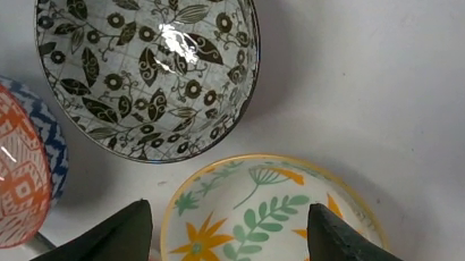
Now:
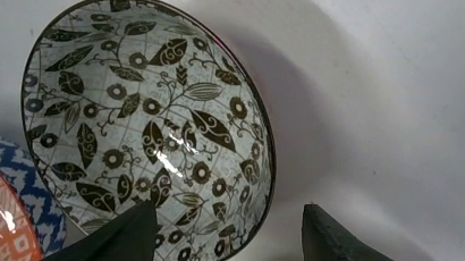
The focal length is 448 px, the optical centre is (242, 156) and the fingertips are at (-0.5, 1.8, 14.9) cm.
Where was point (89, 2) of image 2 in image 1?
out of view
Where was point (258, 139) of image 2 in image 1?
[242, 45]
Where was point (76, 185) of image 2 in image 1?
[82, 99]
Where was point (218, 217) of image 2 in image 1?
[210, 118]
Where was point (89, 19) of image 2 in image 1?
out of view
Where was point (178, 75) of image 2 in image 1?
[170, 1]
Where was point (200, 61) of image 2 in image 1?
out of view
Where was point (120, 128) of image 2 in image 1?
[119, 55]
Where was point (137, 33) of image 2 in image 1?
out of view
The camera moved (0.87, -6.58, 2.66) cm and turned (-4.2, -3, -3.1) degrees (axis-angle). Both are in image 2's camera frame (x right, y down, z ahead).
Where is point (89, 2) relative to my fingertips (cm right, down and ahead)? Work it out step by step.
In image 1: out of view, so can't triangulate
Estimated depth ≈ 16.1 cm
Right of the camera = (x − centre x) × depth / focal length = (89 − 242) × 16.1 / 448 = -5.5 cm
Down from the camera = (y − centre y) × depth / focal length = (2 − 156) × 16.1 / 448 = -5.5 cm
Offset = (right, down, depth) − fingertips = (-5.5, -5.5, 16.1) − (-0.5, 1.8, 14.9) = (-5.0, -7.3, 1.2) cm
If I closed now, would that point be between the fingertips? no
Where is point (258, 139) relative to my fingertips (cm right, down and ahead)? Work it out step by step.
In image 1: (242, 45)
Lens distortion: small
Without the rotation = (242, 45) rotated by (4.2, 3, 3.1) degrees = (273, 10)
Shift in y = 10 − 139 = -129 px
Pixels from centre = 10 − 156 = -146 px
Depth = (focal length × move down − pixels from centre × move ahead) / shift = (448 × (-6.58) − (-146) × 2.66) / (-129) = (-2947.84 − (-388.36)) / (-129) = -2559.48 / (-129) = 19.8 cm
Right of the camera = (x − centre x) × depth / focal length = (258 − 242) × 19.8 / 448 = 0.7 cm
Down from the camera = (y − centre y) × depth / focal length = (139 − 156) × 19.8 / 448 = -0.8 cm
Offset = (right, down, depth) − fingertips = (0.7, -0.8, 19.8) − (-0.5, 1.8, 14.9) = (1.2, -2.6, 4.9) cm
If I closed now, would that point be between the fingertips? no
